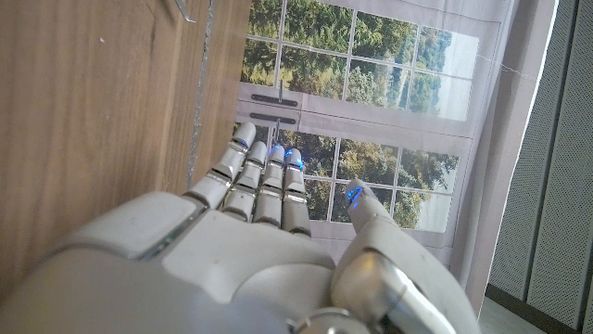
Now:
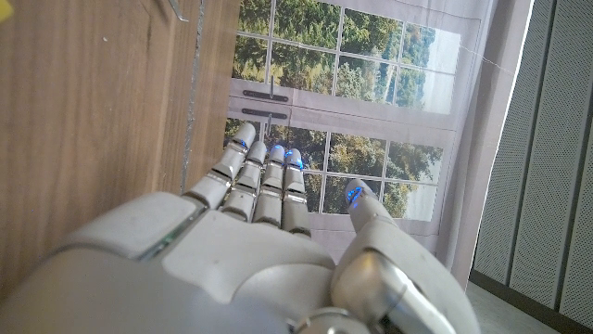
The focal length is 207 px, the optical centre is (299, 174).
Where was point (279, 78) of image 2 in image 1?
[288, 82]
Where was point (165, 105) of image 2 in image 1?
[169, 110]
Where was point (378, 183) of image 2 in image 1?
[389, 191]
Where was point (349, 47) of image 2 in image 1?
[361, 51]
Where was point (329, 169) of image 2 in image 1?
[338, 176]
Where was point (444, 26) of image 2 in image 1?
[461, 29]
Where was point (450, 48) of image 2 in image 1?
[467, 52]
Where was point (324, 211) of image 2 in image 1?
[333, 219]
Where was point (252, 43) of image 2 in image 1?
[262, 46]
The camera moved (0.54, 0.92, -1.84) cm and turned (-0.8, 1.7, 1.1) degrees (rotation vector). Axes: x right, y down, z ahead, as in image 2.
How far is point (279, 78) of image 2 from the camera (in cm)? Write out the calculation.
In image 1: (288, 82)
Lens distortion: small, but non-square pixels can throw off triangulation
Depth by eye ≈ 58.5 cm
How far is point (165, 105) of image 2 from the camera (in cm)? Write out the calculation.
In image 1: (169, 110)
Lens distortion: small
Corrected for the turn = (169, 110) rotated by (0.8, -1.7, -1.1) degrees = (158, 108)
Parallax in x = 158 - 165 = -7 px, too small to triangulate
Depth by eye ≈ 23.8 cm
